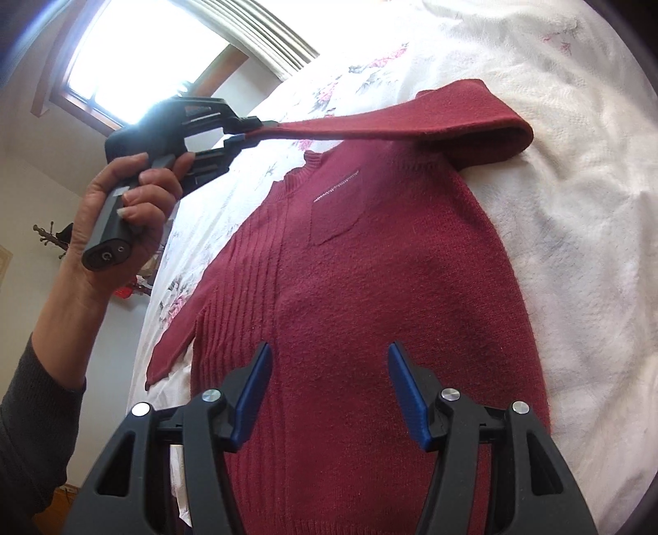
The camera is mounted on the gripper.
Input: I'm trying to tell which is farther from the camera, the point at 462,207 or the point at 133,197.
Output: point at 462,207
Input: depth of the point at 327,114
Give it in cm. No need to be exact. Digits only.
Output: 50
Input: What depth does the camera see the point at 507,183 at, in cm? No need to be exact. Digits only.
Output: 17
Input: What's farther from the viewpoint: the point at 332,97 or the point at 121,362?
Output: point at 121,362
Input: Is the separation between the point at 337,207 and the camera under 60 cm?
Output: yes
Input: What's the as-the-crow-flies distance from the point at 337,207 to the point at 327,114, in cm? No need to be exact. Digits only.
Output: 35
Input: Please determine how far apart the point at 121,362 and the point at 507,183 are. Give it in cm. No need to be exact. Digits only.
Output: 281
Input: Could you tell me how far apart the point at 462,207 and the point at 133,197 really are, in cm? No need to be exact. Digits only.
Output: 26
